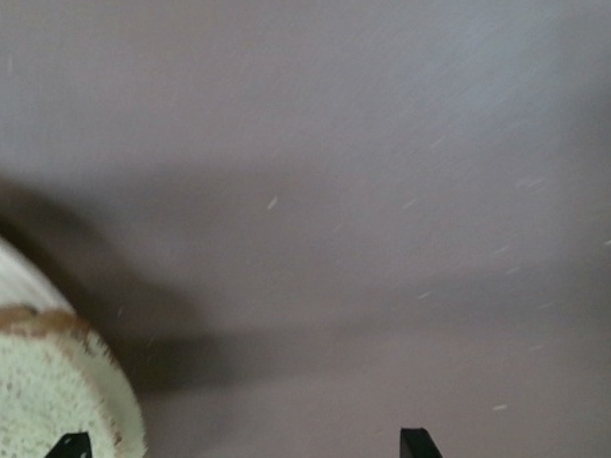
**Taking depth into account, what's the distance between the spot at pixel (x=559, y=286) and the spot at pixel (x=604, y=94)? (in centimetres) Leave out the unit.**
10.0

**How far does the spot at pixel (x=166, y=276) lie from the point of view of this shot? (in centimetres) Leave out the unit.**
27.9

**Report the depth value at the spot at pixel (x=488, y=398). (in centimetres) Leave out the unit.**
29.6

